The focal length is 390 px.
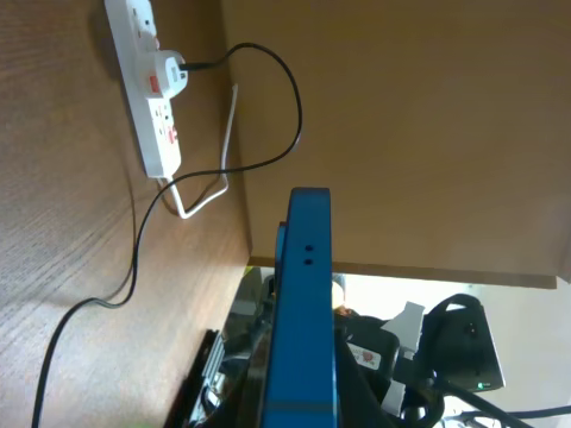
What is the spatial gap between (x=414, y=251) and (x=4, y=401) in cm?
81.7

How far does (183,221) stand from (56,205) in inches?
10.42

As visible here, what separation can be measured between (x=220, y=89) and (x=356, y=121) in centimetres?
28.5

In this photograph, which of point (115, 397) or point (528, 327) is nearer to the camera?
point (115, 397)

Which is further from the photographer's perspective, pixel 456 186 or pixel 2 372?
pixel 456 186

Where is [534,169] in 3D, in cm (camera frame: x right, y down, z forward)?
(52.0, -9.3, 76.8)

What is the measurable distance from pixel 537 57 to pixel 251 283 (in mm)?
2230

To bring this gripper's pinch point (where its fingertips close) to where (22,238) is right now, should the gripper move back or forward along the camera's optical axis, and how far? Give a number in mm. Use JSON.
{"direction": "forward", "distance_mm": 223}

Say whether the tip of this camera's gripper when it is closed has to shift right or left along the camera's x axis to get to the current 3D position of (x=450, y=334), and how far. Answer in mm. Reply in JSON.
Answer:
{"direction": "right", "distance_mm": 111}

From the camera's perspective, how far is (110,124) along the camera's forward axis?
0.428 meters

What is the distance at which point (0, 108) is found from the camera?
0.981 feet

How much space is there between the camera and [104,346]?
16.60 inches

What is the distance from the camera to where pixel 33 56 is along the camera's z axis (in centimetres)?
32.8

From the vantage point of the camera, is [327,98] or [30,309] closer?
[30,309]

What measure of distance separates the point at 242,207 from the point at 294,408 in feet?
2.886

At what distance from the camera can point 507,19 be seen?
0.669 meters

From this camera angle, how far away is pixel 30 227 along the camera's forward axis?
32.6 centimetres

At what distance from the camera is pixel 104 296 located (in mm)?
422

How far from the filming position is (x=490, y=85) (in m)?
0.719

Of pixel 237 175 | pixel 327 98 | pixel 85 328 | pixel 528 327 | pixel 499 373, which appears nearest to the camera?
pixel 499 373

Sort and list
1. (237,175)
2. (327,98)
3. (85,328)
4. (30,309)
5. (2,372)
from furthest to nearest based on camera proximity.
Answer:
1. (237,175)
2. (327,98)
3. (85,328)
4. (30,309)
5. (2,372)

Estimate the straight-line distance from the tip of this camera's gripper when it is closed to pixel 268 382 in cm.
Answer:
2.8

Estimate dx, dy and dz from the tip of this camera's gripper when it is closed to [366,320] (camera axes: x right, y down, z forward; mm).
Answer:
(36, 20, 100)

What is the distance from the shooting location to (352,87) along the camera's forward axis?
0.786m

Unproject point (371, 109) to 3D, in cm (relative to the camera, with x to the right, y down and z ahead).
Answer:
(18.0, -21.7, 79.5)

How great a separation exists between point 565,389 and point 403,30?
312.7cm

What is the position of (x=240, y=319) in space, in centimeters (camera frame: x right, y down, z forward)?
(-30.8, 73.6, 272.8)
